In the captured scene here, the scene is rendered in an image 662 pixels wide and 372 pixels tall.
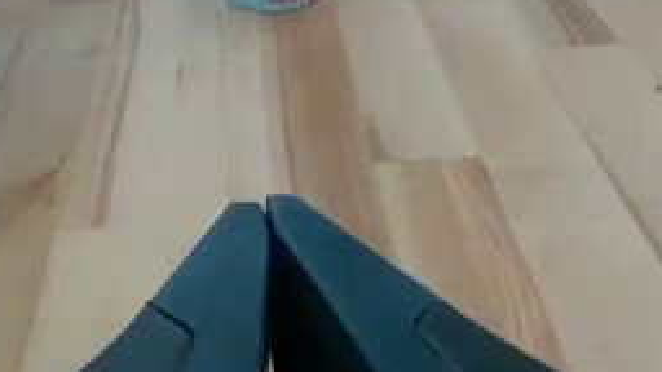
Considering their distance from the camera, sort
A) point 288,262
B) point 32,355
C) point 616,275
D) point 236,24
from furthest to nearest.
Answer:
1. point 236,24
2. point 616,275
3. point 32,355
4. point 288,262

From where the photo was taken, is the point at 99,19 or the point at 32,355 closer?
the point at 32,355

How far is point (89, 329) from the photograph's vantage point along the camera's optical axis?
0.290 metres

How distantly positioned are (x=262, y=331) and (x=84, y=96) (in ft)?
1.180

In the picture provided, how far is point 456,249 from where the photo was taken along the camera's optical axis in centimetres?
32.0

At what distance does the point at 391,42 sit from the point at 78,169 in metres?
0.175

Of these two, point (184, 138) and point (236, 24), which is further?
point (236, 24)

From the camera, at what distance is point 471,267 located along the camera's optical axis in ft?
1.026

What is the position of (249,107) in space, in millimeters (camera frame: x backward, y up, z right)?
(-397, 37, -39)

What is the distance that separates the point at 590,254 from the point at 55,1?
34.4 cm

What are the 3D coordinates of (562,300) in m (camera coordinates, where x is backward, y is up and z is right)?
(-0.301, -0.037, 0.074)

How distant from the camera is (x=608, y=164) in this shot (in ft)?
1.171

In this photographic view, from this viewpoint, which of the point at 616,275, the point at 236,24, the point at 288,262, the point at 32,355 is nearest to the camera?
the point at 288,262

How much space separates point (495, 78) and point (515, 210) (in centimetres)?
9.4

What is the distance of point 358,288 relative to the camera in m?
0.081

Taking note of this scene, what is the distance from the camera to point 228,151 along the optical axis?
0.369 metres

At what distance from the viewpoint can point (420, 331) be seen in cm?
7.3

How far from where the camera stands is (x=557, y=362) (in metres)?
0.281

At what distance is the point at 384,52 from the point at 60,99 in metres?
0.165

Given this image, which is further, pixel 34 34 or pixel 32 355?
pixel 34 34

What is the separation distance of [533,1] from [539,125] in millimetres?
119

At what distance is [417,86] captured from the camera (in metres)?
0.405

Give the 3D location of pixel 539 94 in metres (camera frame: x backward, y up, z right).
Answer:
(-0.398, 0.043, 0.092)
